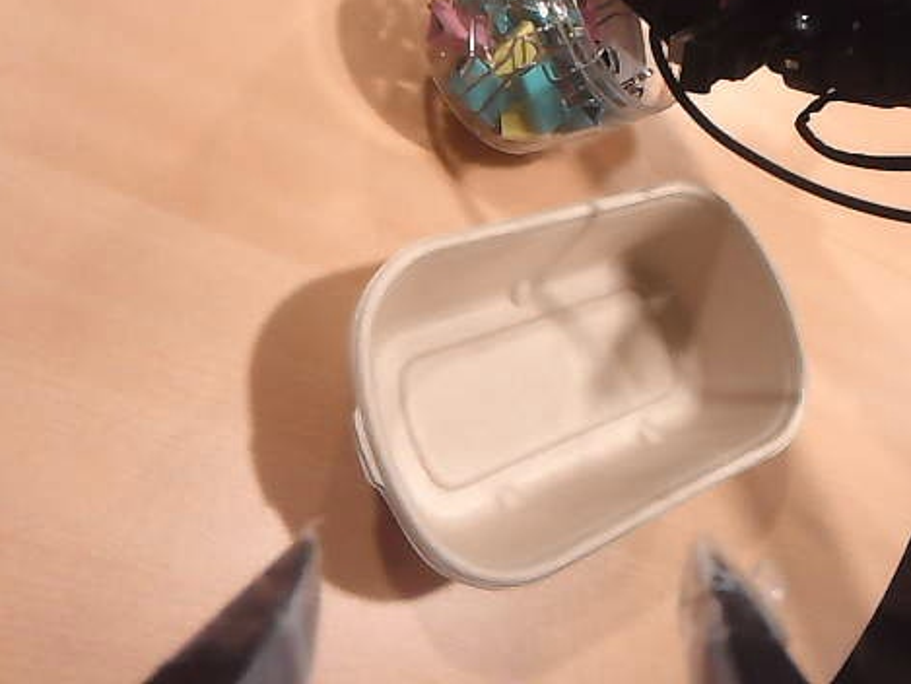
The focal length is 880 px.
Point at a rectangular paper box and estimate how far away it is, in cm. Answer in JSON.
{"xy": [537, 403], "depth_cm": 34.8}
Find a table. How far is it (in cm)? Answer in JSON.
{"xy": [148, 43], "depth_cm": 31.6}
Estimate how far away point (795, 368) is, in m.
0.360
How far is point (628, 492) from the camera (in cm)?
31.7
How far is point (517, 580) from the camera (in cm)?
26.5
